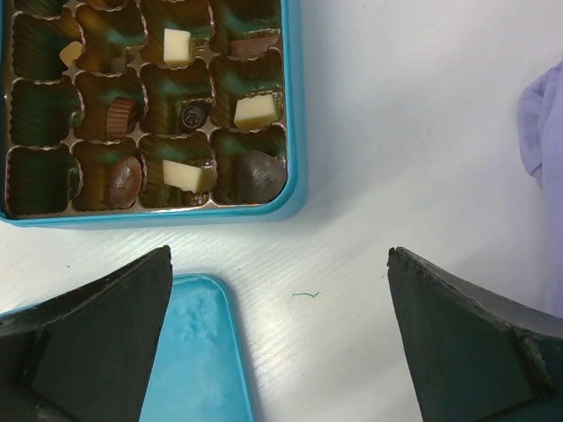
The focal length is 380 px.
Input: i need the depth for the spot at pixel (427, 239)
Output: 23.3 cm
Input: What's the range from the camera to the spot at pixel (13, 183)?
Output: 22.7 cm
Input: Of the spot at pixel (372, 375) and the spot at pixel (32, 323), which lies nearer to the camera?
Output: The spot at pixel (32, 323)
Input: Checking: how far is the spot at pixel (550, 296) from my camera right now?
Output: 17.6 cm
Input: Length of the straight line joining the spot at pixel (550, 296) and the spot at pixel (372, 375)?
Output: 10.8 cm
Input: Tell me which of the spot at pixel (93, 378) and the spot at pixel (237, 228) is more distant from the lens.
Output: The spot at pixel (237, 228)
